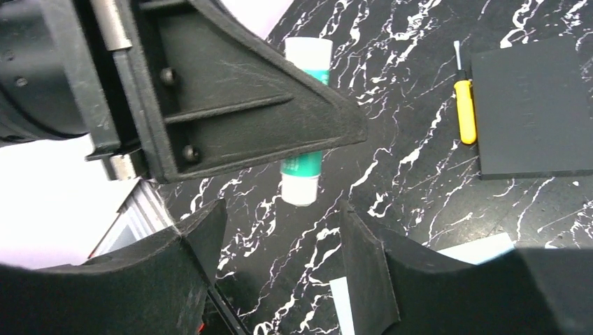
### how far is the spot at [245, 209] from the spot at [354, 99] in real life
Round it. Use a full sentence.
The spot at [354, 99] and the spot at [245, 209] sit about 0.25 meters from each other.

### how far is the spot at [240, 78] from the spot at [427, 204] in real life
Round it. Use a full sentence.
The spot at [427, 204] and the spot at [240, 78] sit about 0.33 meters from each other.

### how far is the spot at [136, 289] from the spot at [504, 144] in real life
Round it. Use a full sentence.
The spot at [504, 144] and the spot at [136, 289] sit about 0.39 meters from each other.

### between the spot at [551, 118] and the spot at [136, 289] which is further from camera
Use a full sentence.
Of the spot at [551, 118] and the spot at [136, 289], the one farther from the camera is the spot at [551, 118].

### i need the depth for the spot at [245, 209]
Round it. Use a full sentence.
From the viewpoint of this photo, the spot at [245, 209] is 0.51 meters away.

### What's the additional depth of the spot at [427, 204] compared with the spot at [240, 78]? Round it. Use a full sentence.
The extra depth of the spot at [427, 204] over the spot at [240, 78] is 0.26 meters.

